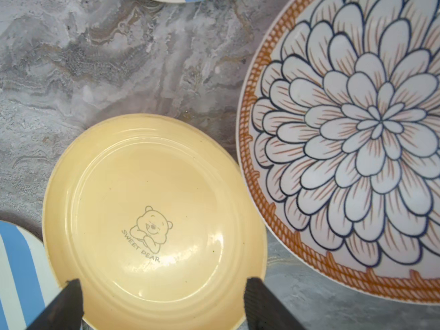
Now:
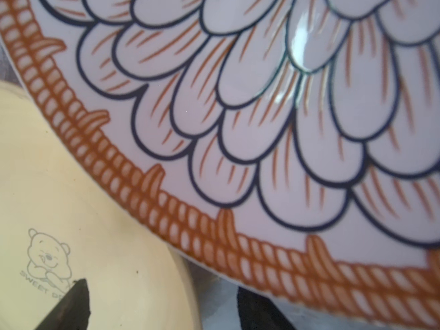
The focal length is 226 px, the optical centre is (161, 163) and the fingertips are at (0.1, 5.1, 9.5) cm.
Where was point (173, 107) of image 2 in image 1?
[281, 179]
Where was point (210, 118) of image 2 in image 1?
[294, 189]
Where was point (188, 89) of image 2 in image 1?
[288, 173]
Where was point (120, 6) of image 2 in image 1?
[273, 127]
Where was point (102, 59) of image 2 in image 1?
[261, 148]
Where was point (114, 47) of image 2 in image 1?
[266, 144]
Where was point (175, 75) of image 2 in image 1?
[285, 164]
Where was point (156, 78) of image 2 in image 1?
[277, 163]
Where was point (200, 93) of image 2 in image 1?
[293, 176]
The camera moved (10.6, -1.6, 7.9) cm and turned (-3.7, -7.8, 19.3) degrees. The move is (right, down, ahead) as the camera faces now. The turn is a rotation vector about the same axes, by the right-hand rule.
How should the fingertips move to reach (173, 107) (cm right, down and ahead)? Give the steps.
Same point in image 1: (281, 179)
Lens distortion: small
Corrected for the turn = (281, 179) rotated by (3.7, 7.8, -19.3) degrees = (320, 116)
Parallax in x = 320 − 173 = 147 px
Pixels from centre = 320 − 161 = 159 px
Depth = (focal length × move right − pixels from centre × move ahead) ÷ parallax = (226 × 10.6 − 159 × 7.9) ÷ 147 = (2395.6 − 1256.1) ÷ 147 = 1139.5 ÷ 147 = 7.8 cm
Right of the camera = (x − centre x) × depth ÷ focal length = (173 − 161) × 7.8 ÷ 226 = 0.4 cm
Down from the camera = (y − centre y) × depth ÷ focal length = (107 − 163) × 7.8 ÷ 226 = -1.9 cm
From the fingertips = (right, down, depth) − fingertips = (0.4, -1.9, 7.8) − (0.1, 5.1, 9.5) = (0.3, -7.0, -1.7) cm
Would closing now pinch that exact spot? no
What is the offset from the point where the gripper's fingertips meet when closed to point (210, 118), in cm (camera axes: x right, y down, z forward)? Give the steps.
Same point in image 1: (294, 189)
Lens distortion: small
Corrected for the turn = (294, 189) rotated by (3.7, 7.8, -19.3) degrees = (338, 121)
Parallax in x = 338 − 210 = 128 px
Pixels from centre = 338 − 161 = 177 px
Depth = (focal length × move right − pixels from centre × move ahead) ÷ parallax = (226 × 10.6 − 177 × 7.9) ÷ 128 = (2395.6 − 1398.3) ÷ 128 = 997.3 ÷ 128 = 7.8 cm
Right of the camera = (x − centre x) × depth ÷ focal length = (210 − 161) × 7.8 ÷ 226 = 1.7 cm
Down from the camera = (y − centre y) × depth ÷ focal length = (118 − 163) × 7.8 ÷ 226 = -1.6 cm
From the fingertips = (right, down, depth) − fingertips = (1.7, -1.6, 7.8) − (0.1, 5.1, 9.5) = (1.6, -6.7, -1.7) cm
Would closing now pinch that exact spot? no
